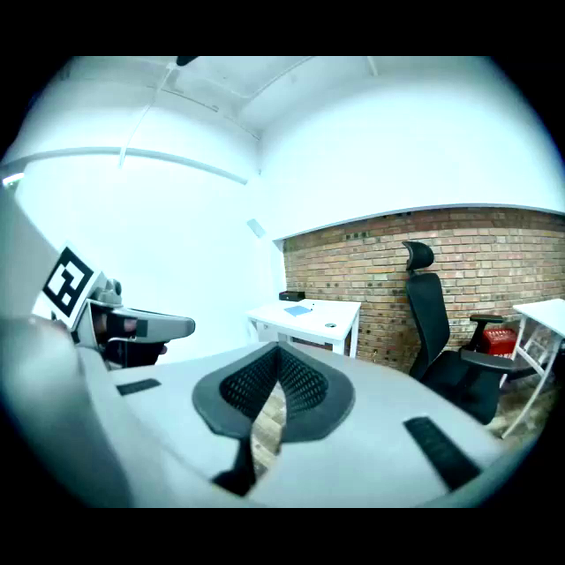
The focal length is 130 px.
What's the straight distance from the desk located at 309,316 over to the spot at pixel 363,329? 0.582 m
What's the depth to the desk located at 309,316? 0.866 m
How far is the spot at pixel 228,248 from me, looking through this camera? 1.181 m
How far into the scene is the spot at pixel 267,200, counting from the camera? 1.367 m
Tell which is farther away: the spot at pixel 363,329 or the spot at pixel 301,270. the spot at pixel 301,270
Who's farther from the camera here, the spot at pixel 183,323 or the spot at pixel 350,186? the spot at pixel 350,186
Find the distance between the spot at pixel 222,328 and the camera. 1.105 m
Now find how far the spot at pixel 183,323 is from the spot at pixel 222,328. 1.127 m
